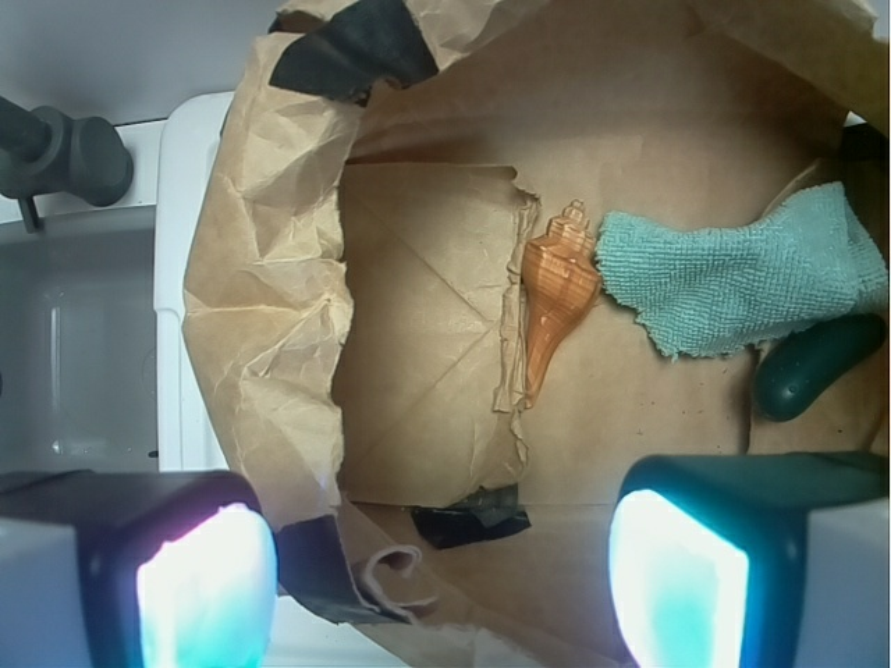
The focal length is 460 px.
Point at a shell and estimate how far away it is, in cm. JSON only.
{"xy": [557, 285], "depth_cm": 17.9}
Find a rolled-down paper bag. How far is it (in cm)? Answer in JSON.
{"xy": [263, 320], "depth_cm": 11.1}
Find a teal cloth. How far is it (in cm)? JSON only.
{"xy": [739, 272], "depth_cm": 16.5}
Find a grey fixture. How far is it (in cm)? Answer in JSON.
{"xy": [64, 152], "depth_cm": 20.5}
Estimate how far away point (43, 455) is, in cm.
29.9
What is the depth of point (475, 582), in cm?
20.2
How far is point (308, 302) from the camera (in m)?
0.111
